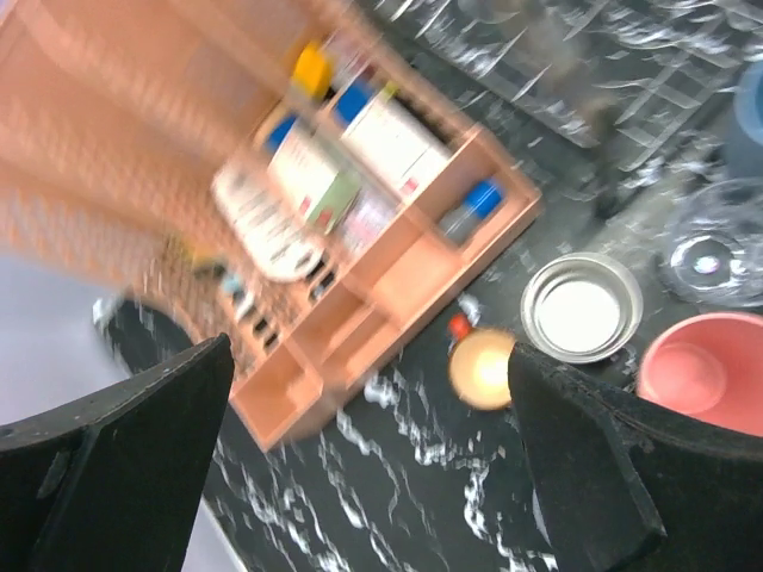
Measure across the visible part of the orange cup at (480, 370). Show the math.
Real size ≈ 6.5 cm
Endpoints: (478, 407), (483, 328)
Apparent size = sqrt((483 - 478)^2 + (407 - 328)^2) = 79 px
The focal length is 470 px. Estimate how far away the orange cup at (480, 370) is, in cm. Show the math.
Distance = focal length * real size / apparent size = 470 * 6.5 / 79 = 38.7 cm
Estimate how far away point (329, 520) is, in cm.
48.4
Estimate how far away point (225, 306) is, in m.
0.543
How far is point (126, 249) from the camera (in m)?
0.492
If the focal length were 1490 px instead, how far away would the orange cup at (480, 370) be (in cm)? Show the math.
Distance = focal length * real size / apparent size = 1490 * 6.5 / 79 = 122.6 cm
